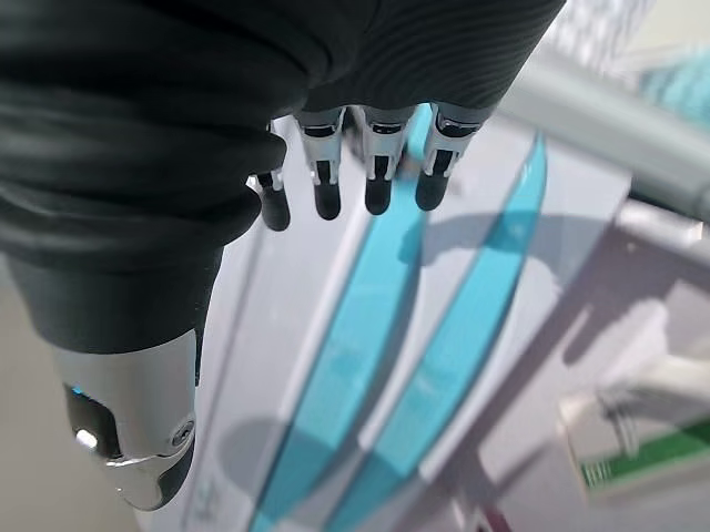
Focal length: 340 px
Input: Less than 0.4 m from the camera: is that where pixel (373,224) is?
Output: Yes.
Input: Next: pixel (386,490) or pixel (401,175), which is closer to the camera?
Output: Pixel (401,175).
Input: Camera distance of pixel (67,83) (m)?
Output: 0.037 m.
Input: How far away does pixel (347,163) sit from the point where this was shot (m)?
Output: 0.218 m.
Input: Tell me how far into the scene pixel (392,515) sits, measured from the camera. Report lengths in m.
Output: 0.428 m.
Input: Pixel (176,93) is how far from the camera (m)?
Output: 0.042 m.
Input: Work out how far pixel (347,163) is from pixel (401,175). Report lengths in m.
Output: 0.035 m.
